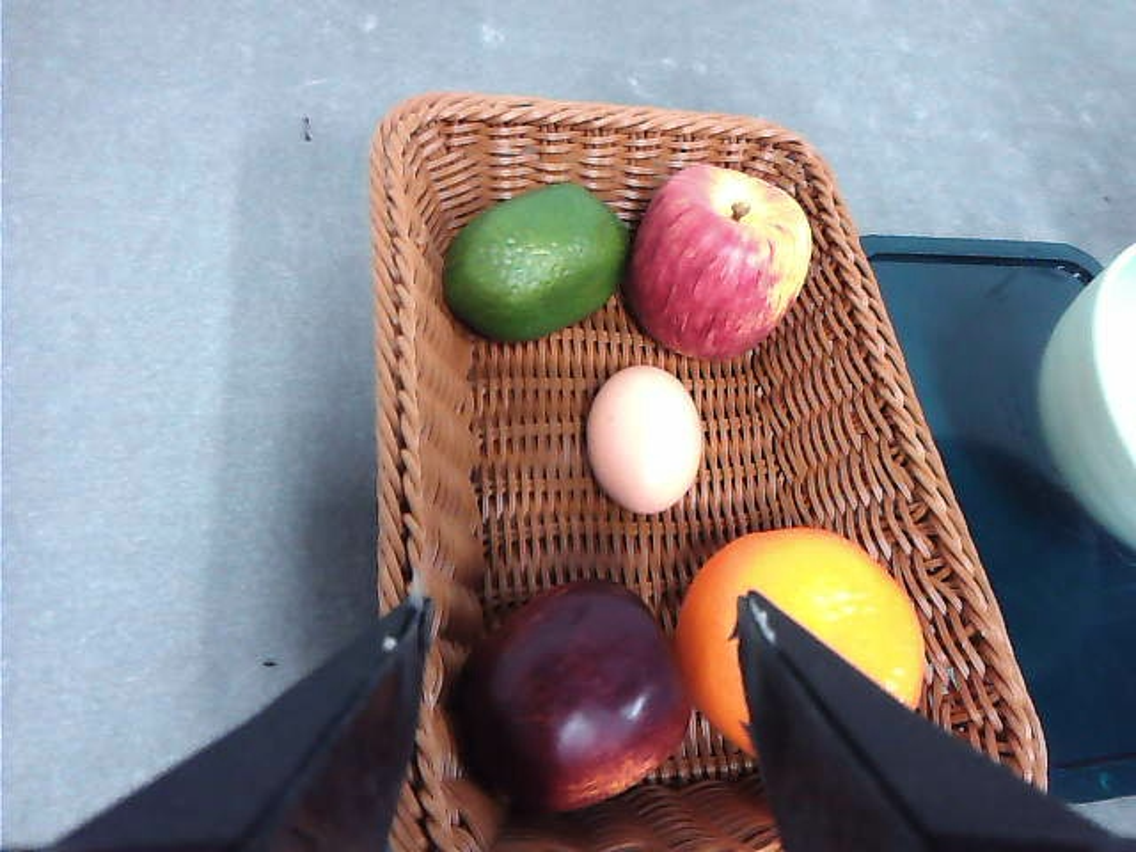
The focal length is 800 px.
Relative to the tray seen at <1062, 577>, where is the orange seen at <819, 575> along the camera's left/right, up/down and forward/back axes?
left: 134 millimeters, up: 19 millimeters and back: 101 millimeters
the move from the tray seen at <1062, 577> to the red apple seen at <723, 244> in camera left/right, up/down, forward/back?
left: 156 millimeters, up: 134 millimeters and back: 53 millimeters
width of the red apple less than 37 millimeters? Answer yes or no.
no
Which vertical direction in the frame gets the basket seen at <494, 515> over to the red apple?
up
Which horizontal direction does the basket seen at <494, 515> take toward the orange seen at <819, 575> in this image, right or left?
right
